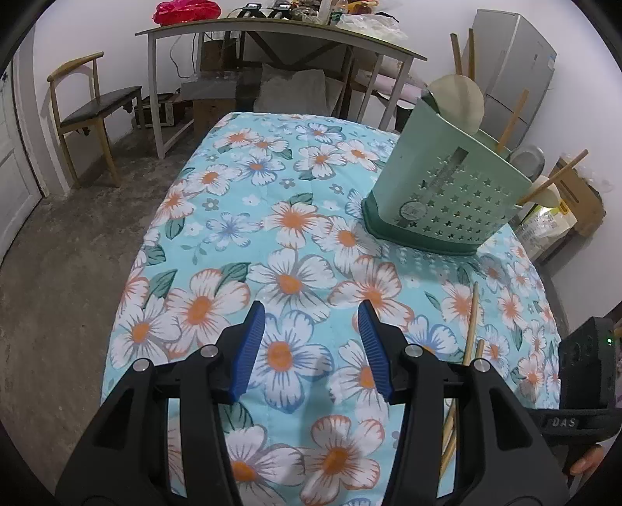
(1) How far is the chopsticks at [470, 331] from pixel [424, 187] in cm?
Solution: 14.9 cm.
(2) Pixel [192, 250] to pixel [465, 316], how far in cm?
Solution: 27.0 cm.
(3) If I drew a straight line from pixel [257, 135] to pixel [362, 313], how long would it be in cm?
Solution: 32.0 cm.
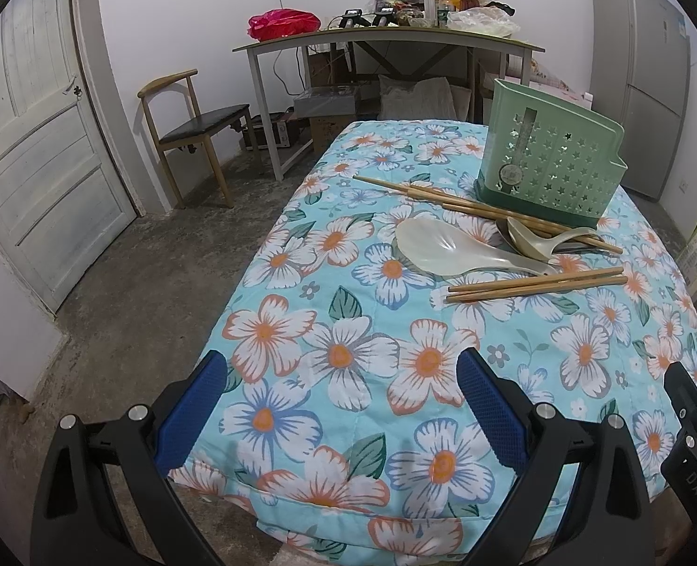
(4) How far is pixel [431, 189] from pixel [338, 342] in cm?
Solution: 20.3 cm.
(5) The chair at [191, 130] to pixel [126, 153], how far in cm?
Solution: 42.9 cm.
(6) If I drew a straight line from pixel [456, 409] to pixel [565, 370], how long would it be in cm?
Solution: 9.4 cm.
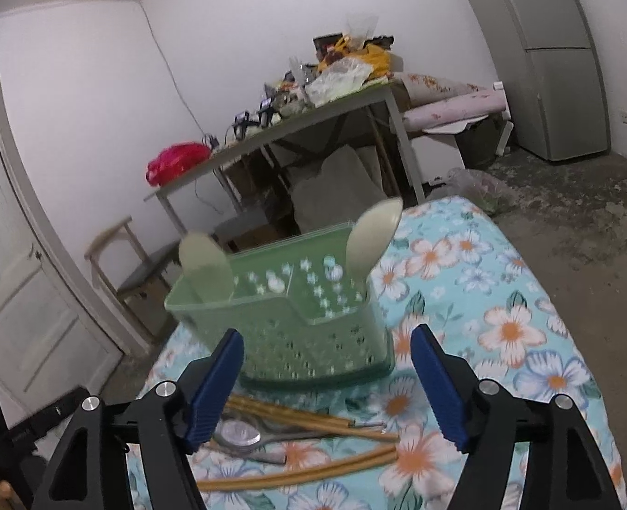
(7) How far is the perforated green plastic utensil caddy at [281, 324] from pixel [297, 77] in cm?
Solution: 142.1 cm.
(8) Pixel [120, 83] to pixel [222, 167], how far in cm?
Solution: 118.5 cm.
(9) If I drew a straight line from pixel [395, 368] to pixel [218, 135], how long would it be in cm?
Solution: 256.3 cm.
